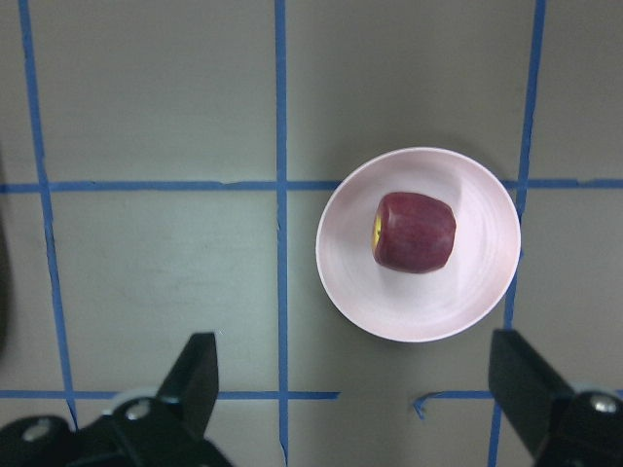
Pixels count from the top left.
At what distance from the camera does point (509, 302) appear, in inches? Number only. 19.1
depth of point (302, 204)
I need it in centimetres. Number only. 46.4
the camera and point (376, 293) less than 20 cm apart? No.
